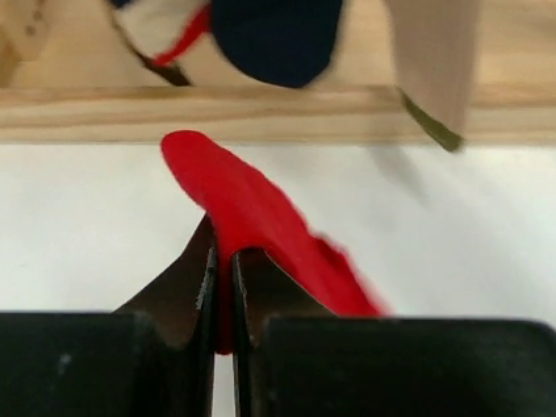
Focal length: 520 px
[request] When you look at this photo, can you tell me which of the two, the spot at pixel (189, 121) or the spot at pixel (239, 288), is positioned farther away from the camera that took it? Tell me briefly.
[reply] Looks like the spot at pixel (189, 121).
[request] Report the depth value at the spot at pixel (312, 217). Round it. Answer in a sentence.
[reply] I'd estimate 37 centimeters.
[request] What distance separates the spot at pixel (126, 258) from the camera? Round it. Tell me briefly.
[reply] About 35 centimeters.
